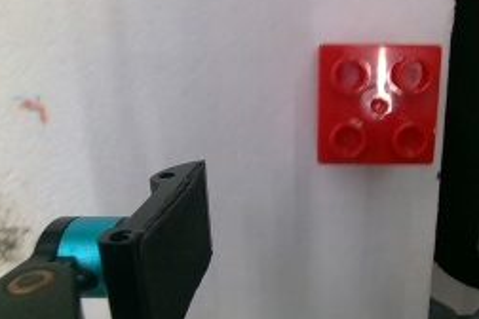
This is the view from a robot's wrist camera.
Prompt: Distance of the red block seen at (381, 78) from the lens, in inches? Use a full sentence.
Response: Relative to the camera, the red block seen at (381, 78) sits at a depth of 3.9in.

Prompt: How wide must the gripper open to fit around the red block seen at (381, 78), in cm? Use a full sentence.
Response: A gripper closing on the red block seen at (381, 78) needs an opening of about 2.9cm.

